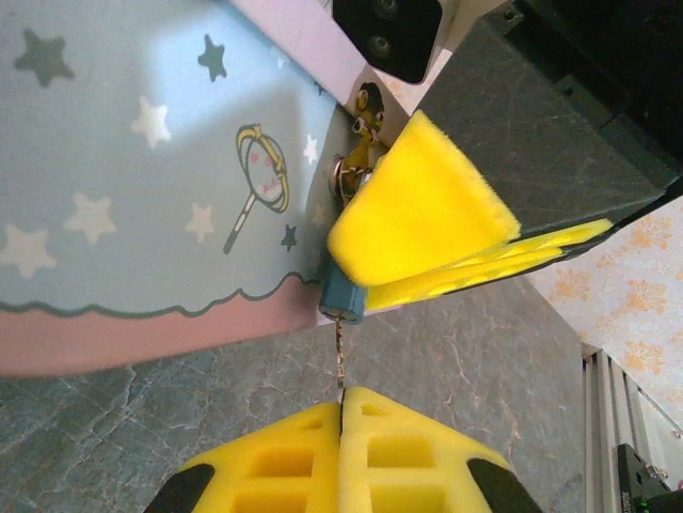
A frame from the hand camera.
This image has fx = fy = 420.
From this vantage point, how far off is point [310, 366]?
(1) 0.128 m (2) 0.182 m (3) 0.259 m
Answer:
(3)
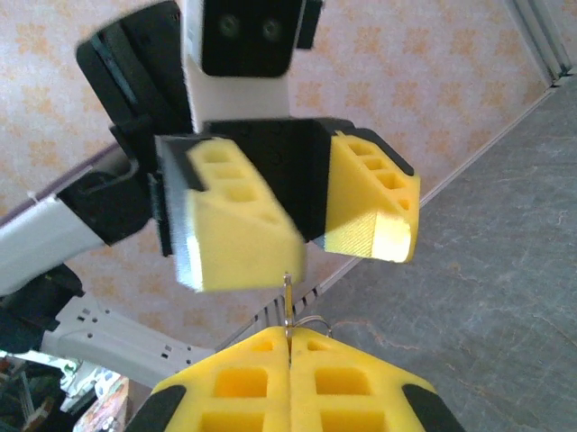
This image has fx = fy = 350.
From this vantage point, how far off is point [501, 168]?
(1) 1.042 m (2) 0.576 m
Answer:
(2)
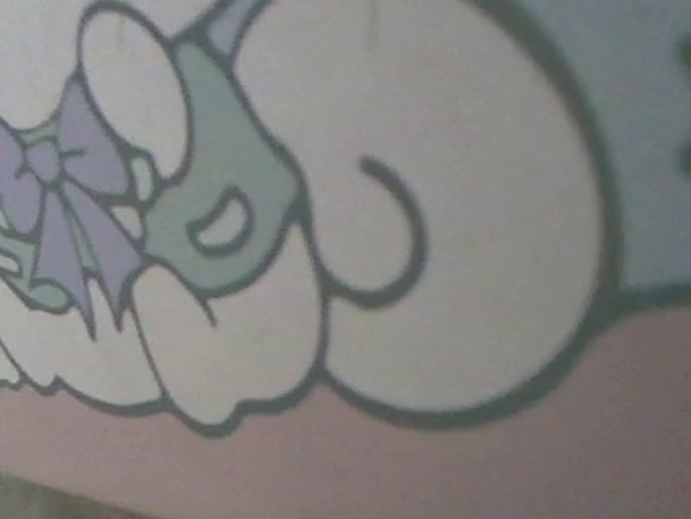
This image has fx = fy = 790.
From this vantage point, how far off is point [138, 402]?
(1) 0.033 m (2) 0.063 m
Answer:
(2)
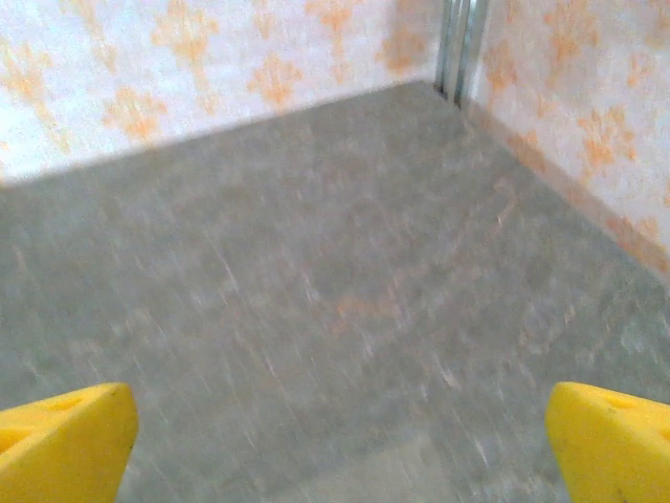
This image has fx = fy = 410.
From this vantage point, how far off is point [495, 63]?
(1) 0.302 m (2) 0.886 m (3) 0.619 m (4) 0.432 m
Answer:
(4)
